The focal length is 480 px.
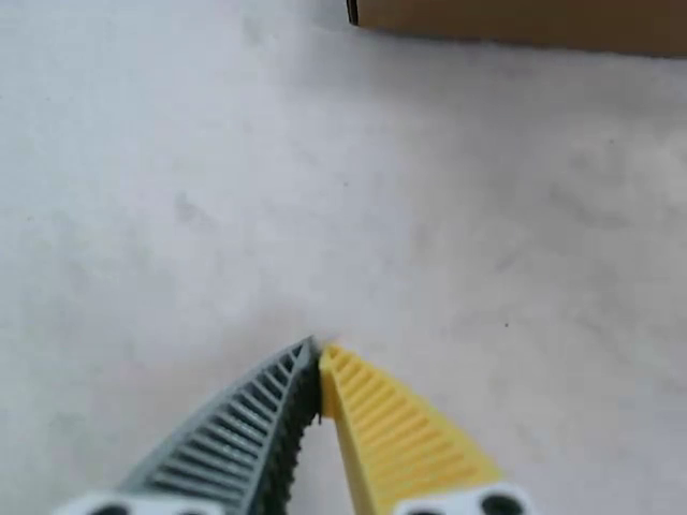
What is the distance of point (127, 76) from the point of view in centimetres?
20.8

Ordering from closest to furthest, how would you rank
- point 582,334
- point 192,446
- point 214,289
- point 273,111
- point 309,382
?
1. point 192,446
2. point 309,382
3. point 582,334
4. point 214,289
5. point 273,111

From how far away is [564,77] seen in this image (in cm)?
17.6

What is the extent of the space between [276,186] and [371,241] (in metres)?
0.043

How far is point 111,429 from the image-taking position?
0.524ft

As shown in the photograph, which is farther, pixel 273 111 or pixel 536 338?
pixel 273 111

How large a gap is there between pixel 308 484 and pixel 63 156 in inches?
6.32

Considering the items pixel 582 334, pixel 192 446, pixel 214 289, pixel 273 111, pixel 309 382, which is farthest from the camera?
pixel 273 111

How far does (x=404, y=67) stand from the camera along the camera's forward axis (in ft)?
0.617

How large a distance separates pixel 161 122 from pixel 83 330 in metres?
0.086

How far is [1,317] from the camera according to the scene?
180mm

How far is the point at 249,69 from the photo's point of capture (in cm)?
19.9

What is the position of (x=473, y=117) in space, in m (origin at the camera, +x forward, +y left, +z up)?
(0.176, -0.047, 0.051)

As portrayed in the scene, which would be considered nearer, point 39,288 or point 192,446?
point 192,446

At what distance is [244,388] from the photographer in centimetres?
10.5

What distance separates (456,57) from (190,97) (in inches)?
4.22

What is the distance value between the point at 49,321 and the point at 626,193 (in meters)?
0.204

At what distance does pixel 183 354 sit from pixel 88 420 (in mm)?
37

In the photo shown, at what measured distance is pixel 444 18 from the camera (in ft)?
0.588

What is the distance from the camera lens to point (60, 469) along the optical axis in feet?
0.519

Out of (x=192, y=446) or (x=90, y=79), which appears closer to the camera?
(x=192, y=446)

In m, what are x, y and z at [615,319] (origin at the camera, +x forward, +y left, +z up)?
(0.147, -0.082, -0.018)

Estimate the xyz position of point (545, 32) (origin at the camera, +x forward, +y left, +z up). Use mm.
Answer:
(172, -71, 80)
